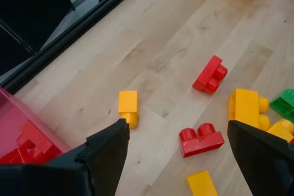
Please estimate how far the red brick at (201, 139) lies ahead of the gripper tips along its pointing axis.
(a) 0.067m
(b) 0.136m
(b) 0.136m
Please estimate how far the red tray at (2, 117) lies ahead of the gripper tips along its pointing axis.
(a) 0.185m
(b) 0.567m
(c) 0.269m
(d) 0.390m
(a) 0.185m
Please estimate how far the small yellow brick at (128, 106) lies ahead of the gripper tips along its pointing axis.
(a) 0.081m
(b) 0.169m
(b) 0.169m
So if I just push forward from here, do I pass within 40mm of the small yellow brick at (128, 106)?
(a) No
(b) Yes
(a) No
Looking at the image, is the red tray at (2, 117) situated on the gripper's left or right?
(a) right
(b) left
(b) left
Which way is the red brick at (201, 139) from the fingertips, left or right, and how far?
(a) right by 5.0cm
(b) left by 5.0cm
(a) right by 5.0cm
